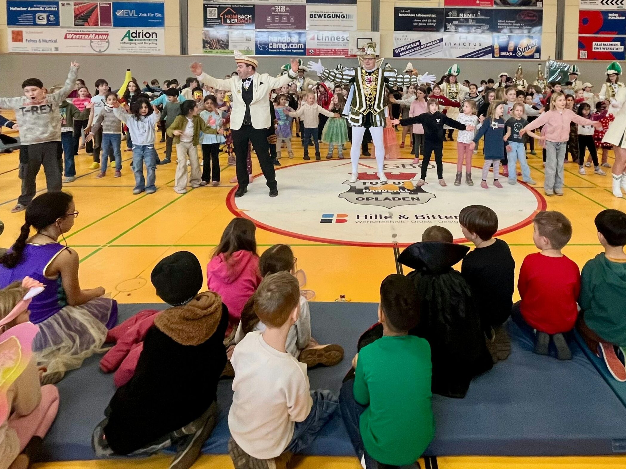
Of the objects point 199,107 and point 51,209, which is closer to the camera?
point 51,209

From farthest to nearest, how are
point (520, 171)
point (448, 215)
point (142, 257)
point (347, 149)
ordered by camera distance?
point (347, 149) → point (520, 171) → point (448, 215) → point (142, 257)

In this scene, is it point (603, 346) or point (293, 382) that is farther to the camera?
point (603, 346)

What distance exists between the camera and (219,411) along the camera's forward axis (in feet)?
8.95

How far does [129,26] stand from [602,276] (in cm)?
1992

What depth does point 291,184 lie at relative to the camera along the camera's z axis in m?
8.47

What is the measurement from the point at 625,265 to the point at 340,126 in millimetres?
8596

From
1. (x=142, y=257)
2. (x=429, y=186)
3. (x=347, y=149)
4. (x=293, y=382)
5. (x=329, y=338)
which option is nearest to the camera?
(x=293, y=382)

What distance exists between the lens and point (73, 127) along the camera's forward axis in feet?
30.7

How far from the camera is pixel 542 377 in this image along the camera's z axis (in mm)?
2924

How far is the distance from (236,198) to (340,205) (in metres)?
1.61

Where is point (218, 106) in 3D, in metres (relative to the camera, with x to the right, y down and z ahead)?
(-1.85, -2.52, 10.07)

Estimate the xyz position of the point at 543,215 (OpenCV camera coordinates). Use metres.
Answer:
(1.44, -0.12, 3.14)

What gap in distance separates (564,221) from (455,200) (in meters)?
4.18

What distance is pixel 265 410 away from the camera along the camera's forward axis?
7.12 feet

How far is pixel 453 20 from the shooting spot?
1862 cm

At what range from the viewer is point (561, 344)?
310cm

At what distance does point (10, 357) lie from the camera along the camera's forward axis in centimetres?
212

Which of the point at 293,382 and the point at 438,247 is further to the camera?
the point at 438,247

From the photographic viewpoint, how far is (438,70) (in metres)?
19.0

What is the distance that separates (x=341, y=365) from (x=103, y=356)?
1504mm

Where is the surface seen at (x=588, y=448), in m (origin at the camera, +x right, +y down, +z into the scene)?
(1.34, 1.04, 2.43)

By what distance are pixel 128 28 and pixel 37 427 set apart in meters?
19.5
